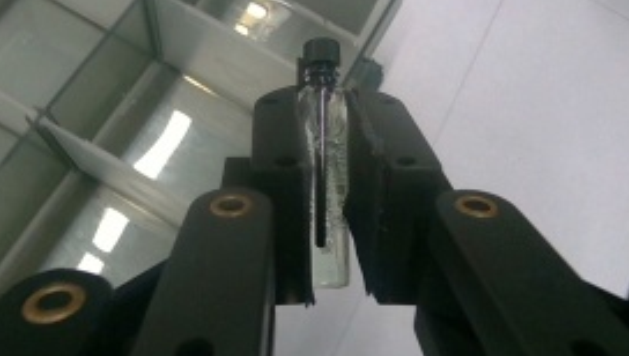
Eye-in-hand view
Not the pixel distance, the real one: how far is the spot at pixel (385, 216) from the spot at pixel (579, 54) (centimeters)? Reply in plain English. Straight-line distance, the spot at pixel (385, 216) to the spot at pixel (579, 54): 17.6 centimeters.
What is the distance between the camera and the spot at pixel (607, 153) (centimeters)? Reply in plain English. The distance from the camera to the spot at pixel (607, 153) is 20.7 centimeters.
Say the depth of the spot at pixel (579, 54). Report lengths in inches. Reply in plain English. In camera coordinates, the spot at pixel (579, 54) has a depth of 8.6 inches.
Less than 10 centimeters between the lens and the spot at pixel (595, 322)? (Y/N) Y
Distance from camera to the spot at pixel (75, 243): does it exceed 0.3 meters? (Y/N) N
